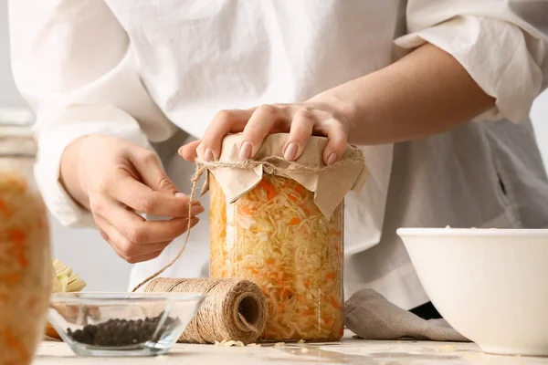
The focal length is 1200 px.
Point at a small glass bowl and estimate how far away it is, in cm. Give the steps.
Position in the image: (122, 321)
Opposite edges: (51, 323), (194, 316)
Size in the image = sqrt((194 - 51)^2 + (323 - 316)^2) = 143 px
Physical size: about 9.3 cm
Depth = focal length * physical size / size in the image = 1200 * 9.3 / 143 = 78.0 cm
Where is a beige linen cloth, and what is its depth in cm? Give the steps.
Position in the image: (392, 320)
Opposite edges: (344, 308), (468, 340)
Size in the image = sqrt((468 - 344)^2 + (340 - 308)^2) = 128 px
Physical size: about 10.3 cm
Depth = focal length * physical size / size in the image = 1200 * 10.3 / 128 = 96.6 cm
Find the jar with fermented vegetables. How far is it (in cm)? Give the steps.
Position in the image: (284, 233)
Opposite edges: (264, 141), (310, 338)
Size in the image = sqrt((310 - 264)^2 + (338 - 141)^2) = 202 px
Physical size: about 15.6 cm
Depth = focal length * physical size / size in the image = 1200 * 15.6 / 202 = 92.7 cm
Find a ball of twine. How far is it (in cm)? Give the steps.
Position in the image: (220, 308)
Opposite edges: (145, 286), (266, 322)
Size in the image = sqrt((266 - 145)^2 + (322 - 286)^2) = 126 px
Physical size: about 9.3 cm
Depth = focal length * physical size / size in the image = 1200 * 9.3 / 126 = 88.6 cm
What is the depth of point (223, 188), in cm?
92.3
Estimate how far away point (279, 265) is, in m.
0.92
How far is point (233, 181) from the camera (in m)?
0.92
